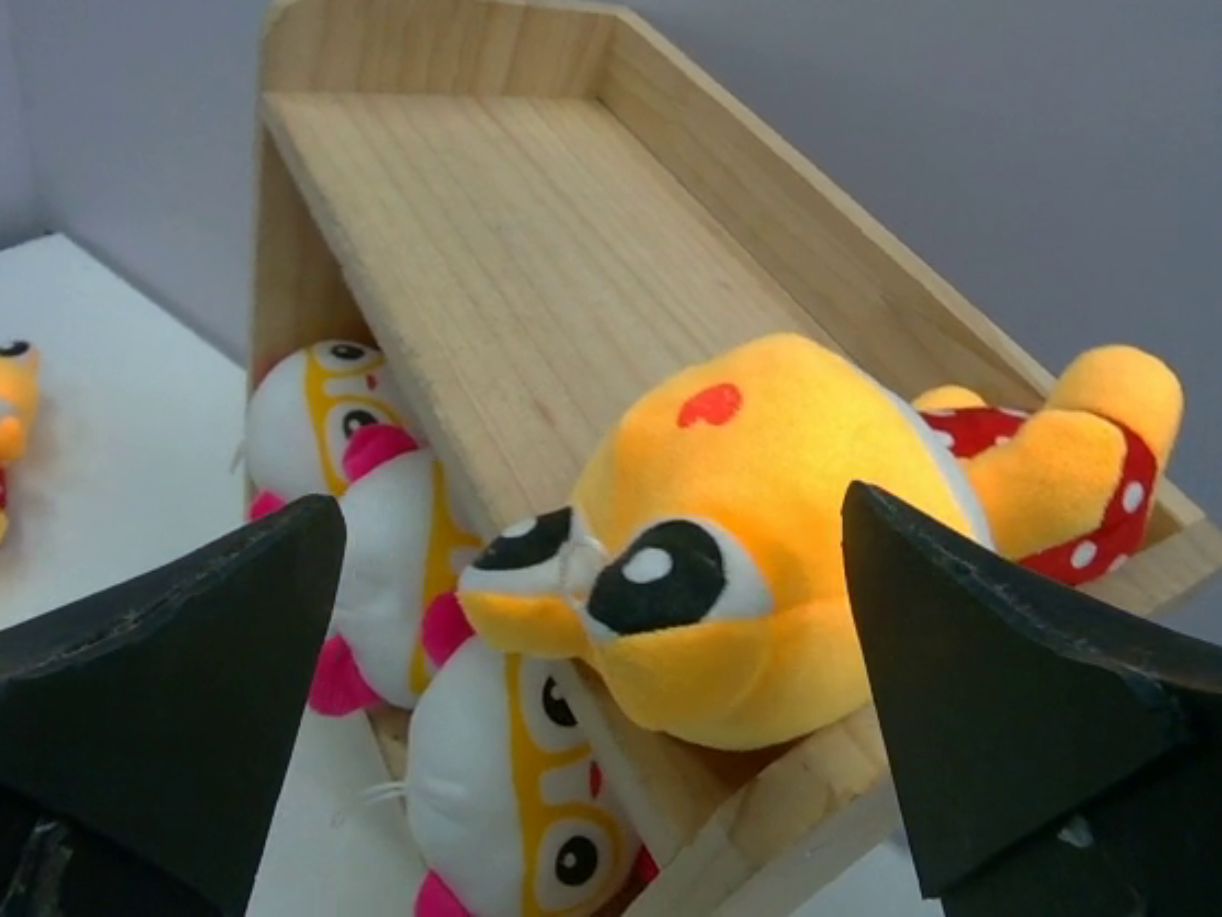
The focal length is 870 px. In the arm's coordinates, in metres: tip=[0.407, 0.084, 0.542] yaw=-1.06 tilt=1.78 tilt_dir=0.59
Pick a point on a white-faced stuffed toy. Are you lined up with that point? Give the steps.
White-faced stuffed toy: at (332, 389)
Going straight down, the gripper lands at: (476, 774)
Error right in the image ≈ -0.088 m
Error up in the image ≈ 0.264 m
Image right, in the arm's axes = (cos(yaw), sin(yaw)) = (cos(-1.06), sin(-1.06)) = (0.489, -0.872)
Image up, in the arm's axes = (-sin(yaw), cos(yaw)) = (0.872, 0.489)
Move = error right × image right + error up × image up = -0.088 × (0.489, -0.872) + 0.264 × (0.872, 0.489) = (0.187, 0.206) m
New position = tip + move = (0.407, 0.084) + (0.187, 0.206) = (0.594, 0.290) m
Distance to move = √(0.187² + 0.206²) = 0.278 m
Lined up (within 0.02 m)? 0.278 ≥ 0.02, so no
